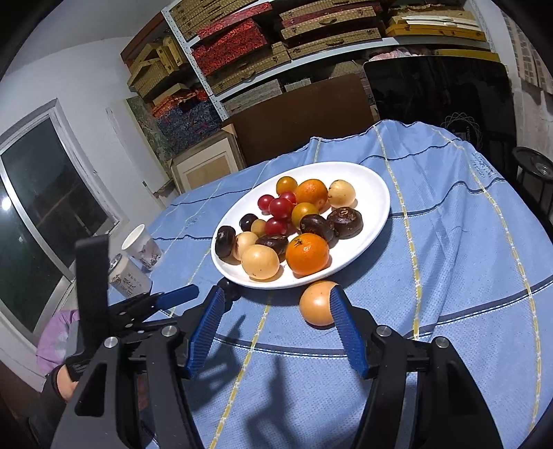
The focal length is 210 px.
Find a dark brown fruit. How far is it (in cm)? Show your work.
Pixel: (346, 220)
Edges: (338, 207), (355, 234)
Apparent size = √((355 − 338)² + (234 − 207)²) = 32 px
Real size ≈ 3.8 cm
Depth = focal length × real size ÷ apparent size = 210 × 3.8 ÷ 32 = 24.9 cm
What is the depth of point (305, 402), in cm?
13.4
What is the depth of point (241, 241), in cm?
27.1
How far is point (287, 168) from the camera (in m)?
0.490
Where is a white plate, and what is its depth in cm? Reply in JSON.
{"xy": [373, 195], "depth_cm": 26.0}
